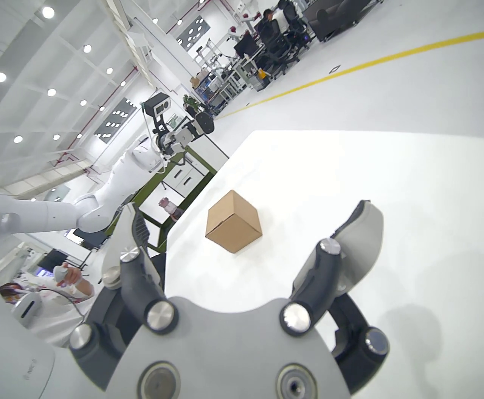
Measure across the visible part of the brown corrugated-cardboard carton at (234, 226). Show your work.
Physical size ≈ 11.3 cm
Opposite edges: (214, 204), (249, 243)
Size in the image = √((249 - 214)² + (243 - 204)²) = 52 px
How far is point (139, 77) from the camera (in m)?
5.726
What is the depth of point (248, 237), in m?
0.359
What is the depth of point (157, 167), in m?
0.555
